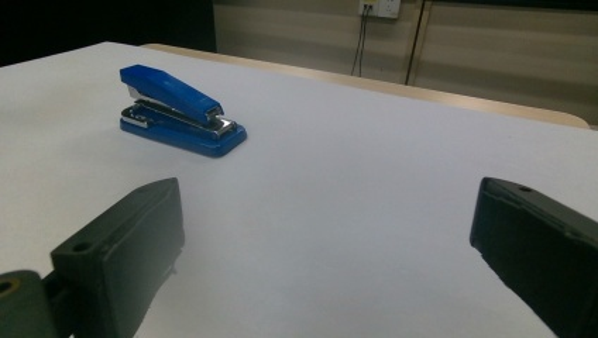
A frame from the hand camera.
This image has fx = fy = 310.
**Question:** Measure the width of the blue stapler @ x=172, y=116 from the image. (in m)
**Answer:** Maybe 0.057 meters.

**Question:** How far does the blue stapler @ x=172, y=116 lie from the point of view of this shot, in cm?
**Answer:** Depth: 28.9 centimeters.

